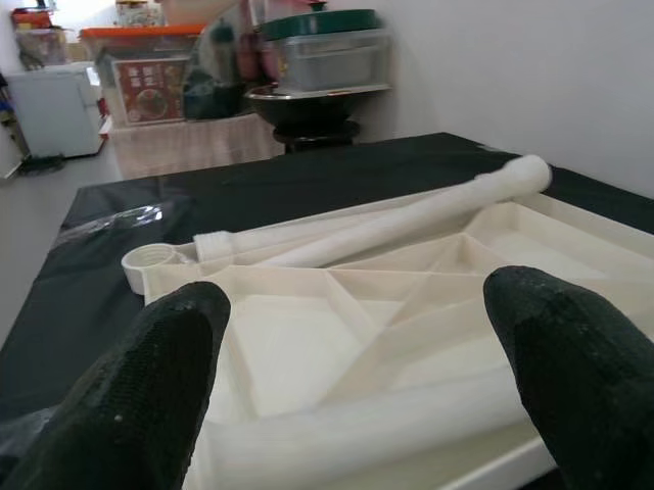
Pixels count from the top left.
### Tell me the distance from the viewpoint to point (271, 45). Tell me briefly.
Looking through the camera, point (271, 45) is about 1162 millimeters away.

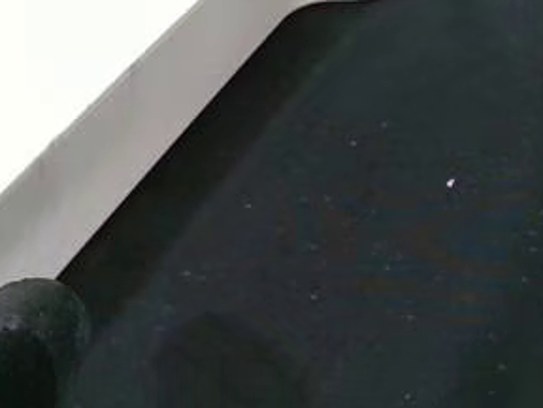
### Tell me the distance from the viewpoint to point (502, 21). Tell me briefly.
Looking through the camera, point (502, 21) is about 208 millimeters away.

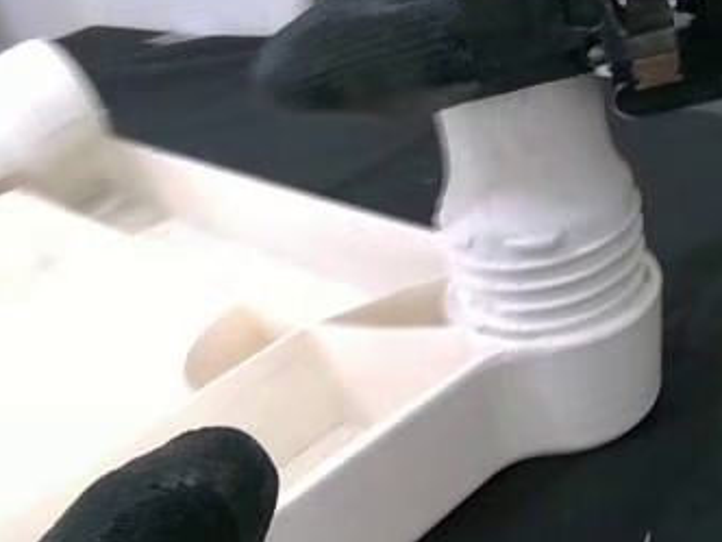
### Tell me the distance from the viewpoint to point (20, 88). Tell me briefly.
Looking through the camera, point (20, 88) is about 429 millimeters away.

